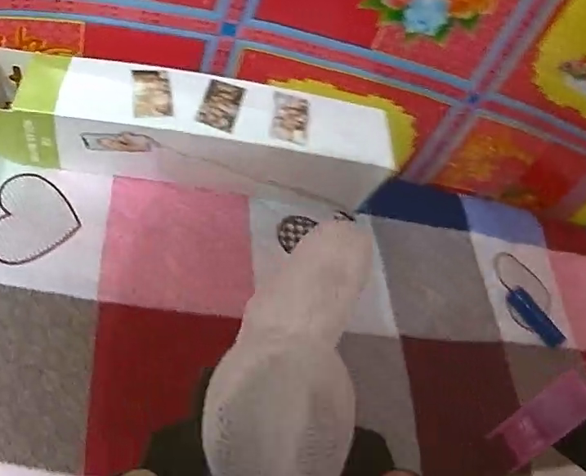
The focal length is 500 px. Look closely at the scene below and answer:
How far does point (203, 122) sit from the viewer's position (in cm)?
22.0

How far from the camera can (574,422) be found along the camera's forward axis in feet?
0.466

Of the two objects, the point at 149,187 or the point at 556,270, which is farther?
the point at 556,270

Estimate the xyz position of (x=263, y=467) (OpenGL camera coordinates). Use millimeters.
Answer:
(-5, -39, -79)

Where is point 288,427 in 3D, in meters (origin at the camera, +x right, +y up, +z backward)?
(0.000, -0.031, -0.079)

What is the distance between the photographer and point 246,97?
0.764 feet

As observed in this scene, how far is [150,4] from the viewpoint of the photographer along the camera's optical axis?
21.3 cm

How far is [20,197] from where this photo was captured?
223mm

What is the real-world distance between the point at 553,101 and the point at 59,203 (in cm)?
29.2

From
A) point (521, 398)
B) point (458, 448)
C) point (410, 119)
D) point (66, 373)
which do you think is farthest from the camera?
point (410, 119)

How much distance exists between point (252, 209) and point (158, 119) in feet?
0.248

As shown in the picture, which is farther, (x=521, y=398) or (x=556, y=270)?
(x=556, y=270)

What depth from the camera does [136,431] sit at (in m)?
0.181

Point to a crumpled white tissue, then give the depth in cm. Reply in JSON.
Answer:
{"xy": [286, 395], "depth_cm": 7.9}

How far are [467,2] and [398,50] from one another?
0.149 ft

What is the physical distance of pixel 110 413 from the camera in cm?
18.1

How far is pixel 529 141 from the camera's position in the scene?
305mm

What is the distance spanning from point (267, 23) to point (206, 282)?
129 millimetres
